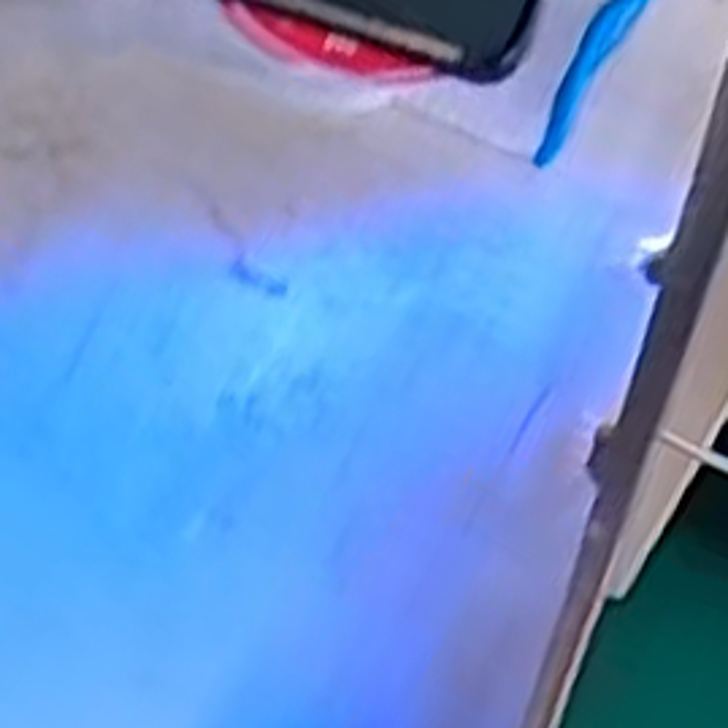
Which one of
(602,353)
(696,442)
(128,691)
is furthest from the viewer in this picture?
(696,442)

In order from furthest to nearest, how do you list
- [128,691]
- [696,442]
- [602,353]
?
[696,442], [602,353], [128,691]

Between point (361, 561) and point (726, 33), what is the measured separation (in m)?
0.19

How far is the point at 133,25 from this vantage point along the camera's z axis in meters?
0.49

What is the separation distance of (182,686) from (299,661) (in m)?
0.03

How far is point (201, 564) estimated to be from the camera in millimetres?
435

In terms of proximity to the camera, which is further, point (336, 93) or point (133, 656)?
point (336, 93)

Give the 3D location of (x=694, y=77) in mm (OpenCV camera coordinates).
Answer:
(93, -81, 513)

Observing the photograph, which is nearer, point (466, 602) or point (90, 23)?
point (466, 602)

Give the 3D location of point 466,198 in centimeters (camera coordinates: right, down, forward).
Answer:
(2.7, -4.4, 48.1)

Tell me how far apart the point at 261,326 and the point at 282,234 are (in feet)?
0.09

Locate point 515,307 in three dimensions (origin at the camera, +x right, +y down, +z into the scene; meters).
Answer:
(0.039, -0.015, 0.470)

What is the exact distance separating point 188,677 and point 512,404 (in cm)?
10.8

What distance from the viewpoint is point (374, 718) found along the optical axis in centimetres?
42.3

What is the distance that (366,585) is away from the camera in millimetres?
438

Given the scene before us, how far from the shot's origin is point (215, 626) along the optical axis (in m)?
0.43

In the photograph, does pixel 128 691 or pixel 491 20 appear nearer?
pixel 128 691

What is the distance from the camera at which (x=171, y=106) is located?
488 mm

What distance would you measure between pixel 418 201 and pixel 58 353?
0.10 metres

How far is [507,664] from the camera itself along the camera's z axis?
433 millimetres

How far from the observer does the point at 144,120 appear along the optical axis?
0.49 m

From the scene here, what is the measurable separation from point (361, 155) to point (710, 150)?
0.10 meters

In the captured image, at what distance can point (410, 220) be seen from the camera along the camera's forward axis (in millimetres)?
477
